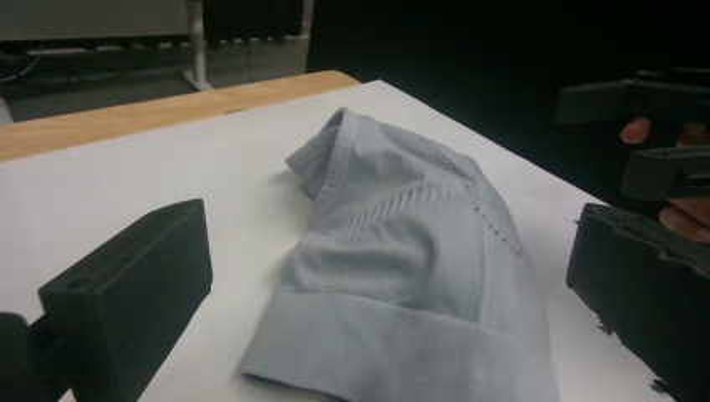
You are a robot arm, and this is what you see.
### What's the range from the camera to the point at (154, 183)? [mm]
309

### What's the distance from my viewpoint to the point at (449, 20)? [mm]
927

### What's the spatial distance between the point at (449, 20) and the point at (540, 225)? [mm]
736

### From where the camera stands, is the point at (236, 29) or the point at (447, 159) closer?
point at (447, 159)

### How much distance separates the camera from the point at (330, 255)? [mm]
231

